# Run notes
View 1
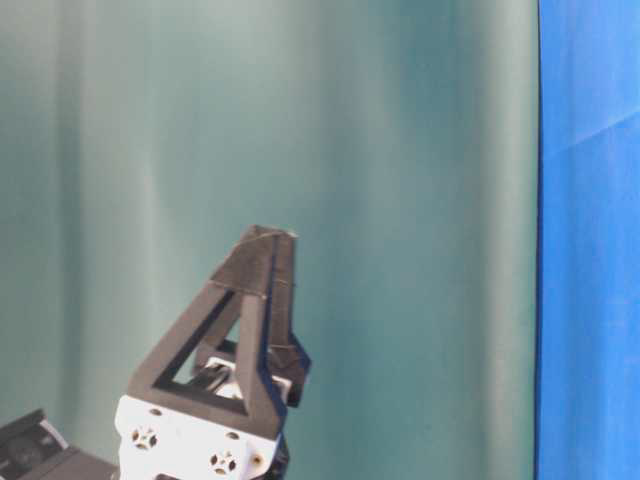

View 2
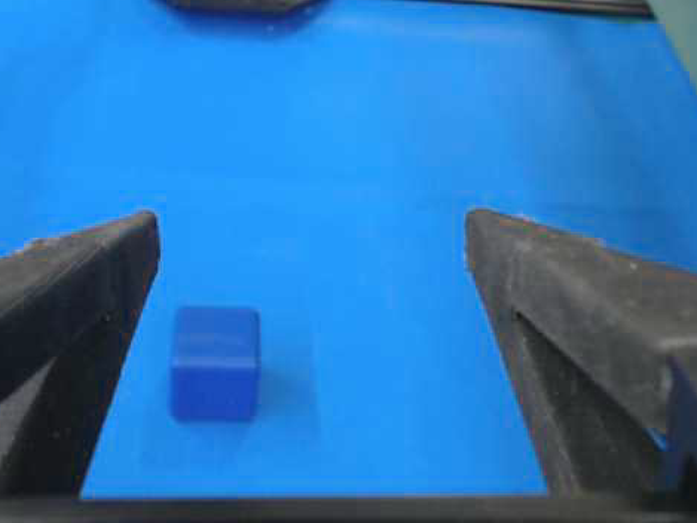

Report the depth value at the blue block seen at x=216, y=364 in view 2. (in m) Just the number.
0.411

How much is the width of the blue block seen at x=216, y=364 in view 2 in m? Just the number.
0.037

